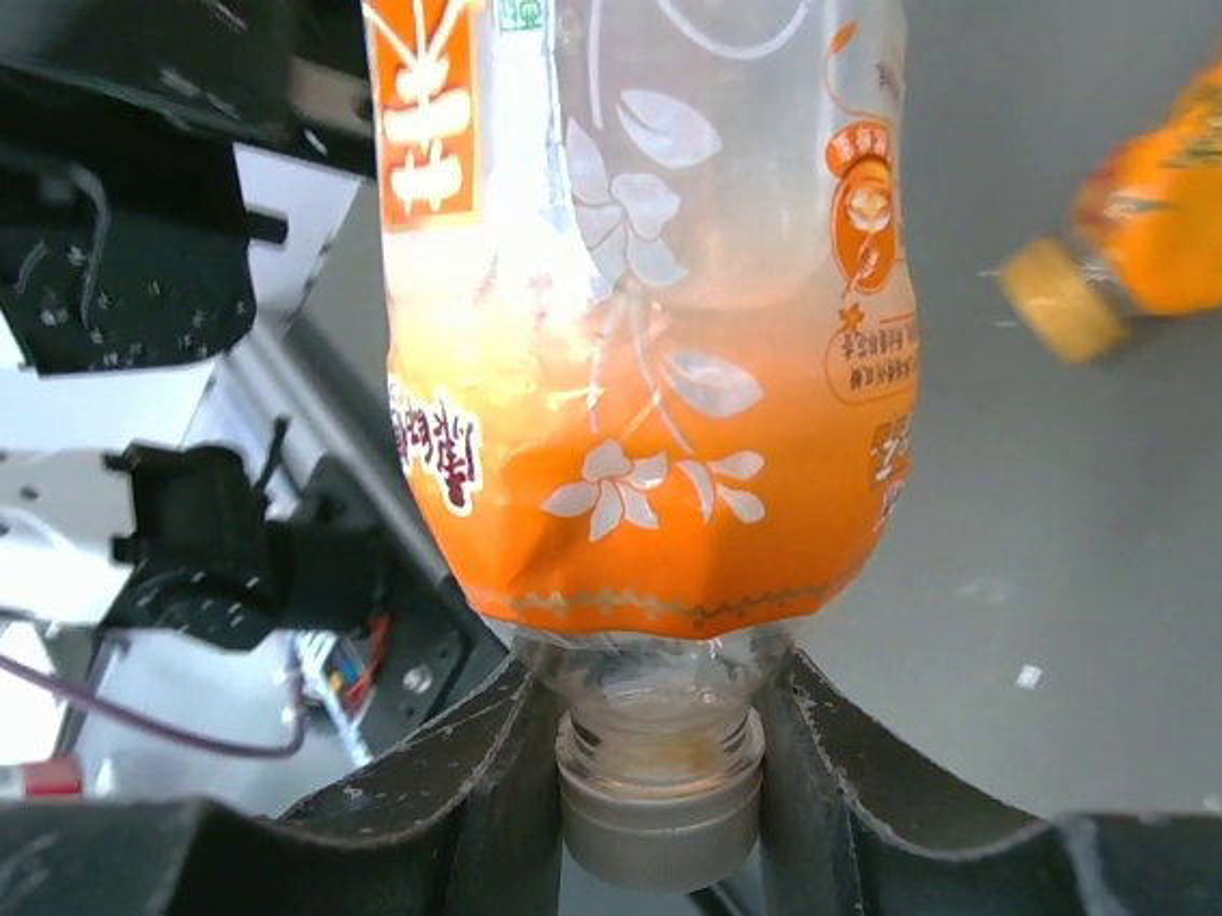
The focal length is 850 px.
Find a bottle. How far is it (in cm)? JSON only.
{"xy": [654, 356], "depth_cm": 7.6}
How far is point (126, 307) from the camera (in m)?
0.241
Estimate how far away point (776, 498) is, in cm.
8.2
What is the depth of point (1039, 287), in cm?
25.2
